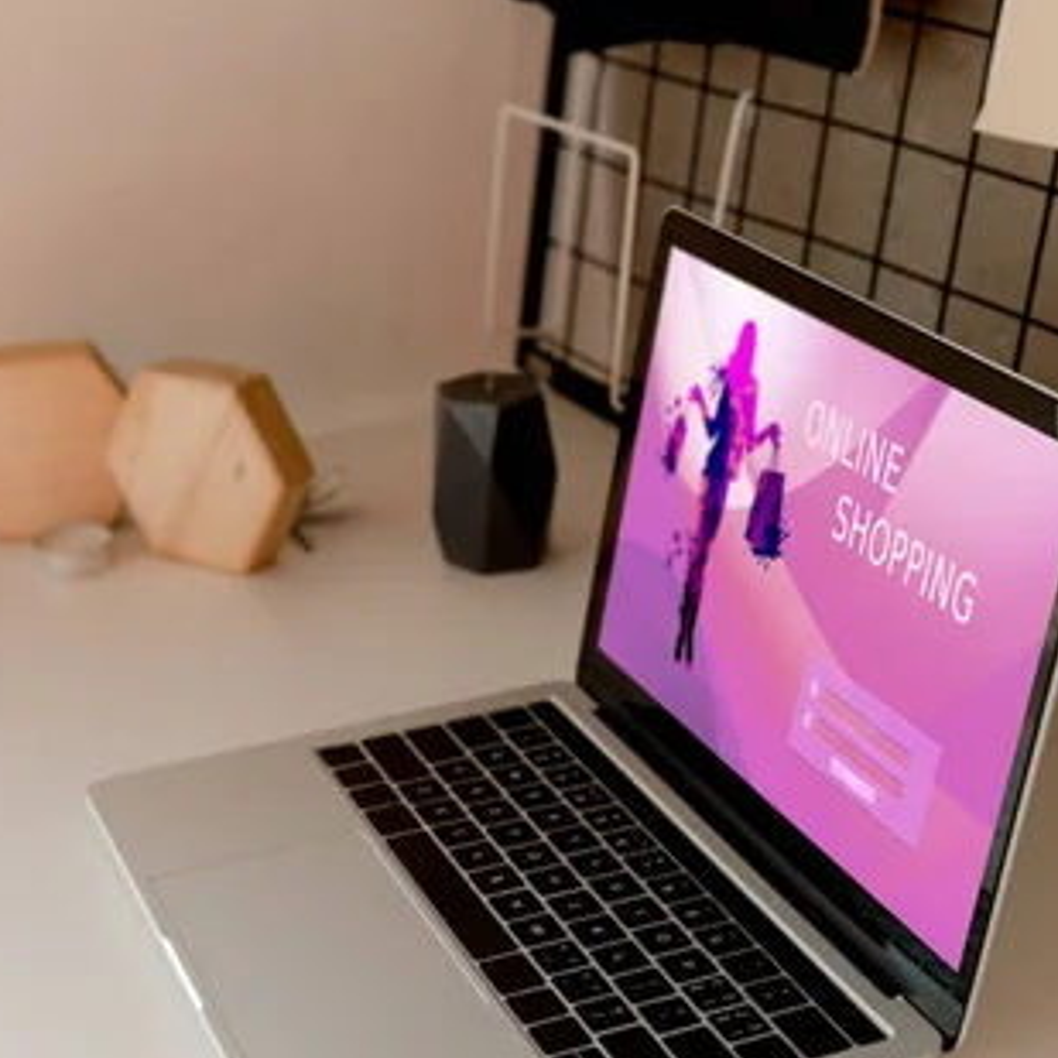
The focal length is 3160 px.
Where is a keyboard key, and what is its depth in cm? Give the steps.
Location: (453, 898)
Opposite edges: (402, 837), (498, 953)
Size in the image = √((498 − 402)² + (953 − 837)²) = 151 px
True size ≈ 5.1 cm
Distance = focal length × true size ÷ size in the image = 3160 × 5.1 ÷ 151 = 106.7 cm
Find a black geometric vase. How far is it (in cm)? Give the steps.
Location: (491, 474)
Opposite edges: (491, 374), (491, 573)
Size in the image = 573 − 374 = 199 px
True size ≈ 8.3 cm
Distance = focal length × true size ÷ size in the image = 3160 × 8.3 ÷ 199 = 131.8 cm
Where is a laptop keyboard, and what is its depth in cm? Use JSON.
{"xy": [594, 909], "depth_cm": 106.3}
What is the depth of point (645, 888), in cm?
107.4
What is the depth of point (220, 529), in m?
1.312
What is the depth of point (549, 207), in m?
1.521
